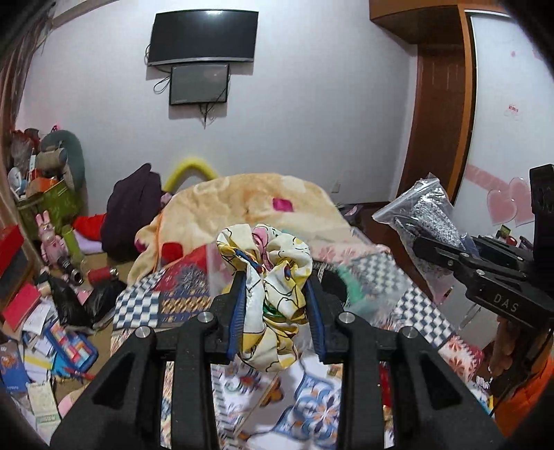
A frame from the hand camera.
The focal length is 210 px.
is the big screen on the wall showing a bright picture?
No, the big screen on the wall is dark.

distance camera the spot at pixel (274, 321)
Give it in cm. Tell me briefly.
10.5 cm from the camera.

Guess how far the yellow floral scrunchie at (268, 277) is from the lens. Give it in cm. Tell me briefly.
Approximately 11.5 cm.

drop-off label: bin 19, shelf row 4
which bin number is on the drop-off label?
The drop-off label says bin 19.

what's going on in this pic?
Black robot arms hold a patterned cloth and a clear plastic bag over a bed in a bedroom, with screens on the wall and clutter piled on the left.

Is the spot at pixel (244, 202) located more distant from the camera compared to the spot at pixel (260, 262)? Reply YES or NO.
YES

